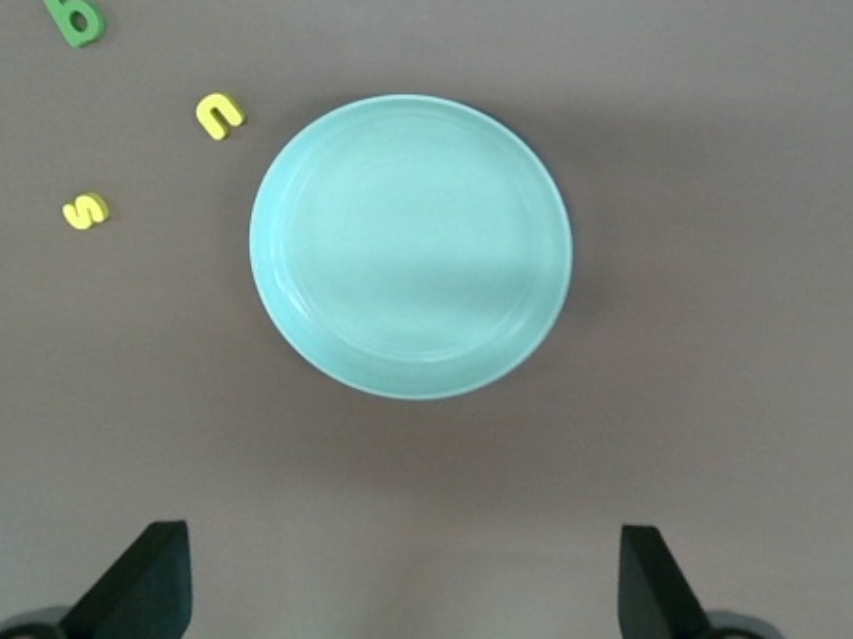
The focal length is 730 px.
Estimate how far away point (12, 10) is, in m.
0.433
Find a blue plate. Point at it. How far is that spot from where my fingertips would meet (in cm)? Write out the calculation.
Where the fingertips would meet: pixel (412, 543), depth ≈ 16.4 cm
Blue plate: pixel (411, 246), depth ≈ 47.0 cm
Ahead = object depth - fingertip depth = 47.0 - 16.4 = 30.6 cm
Right of the fingertips ≈ -2.1 cm
Down from the fingertips ≈ -7.9 cm
Total distance = √(ahead² + right² + down²) = √(30.6² + (-2.1)² + (-7.9)²) = 31.7 cm
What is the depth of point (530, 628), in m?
0.582
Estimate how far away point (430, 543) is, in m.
0.556
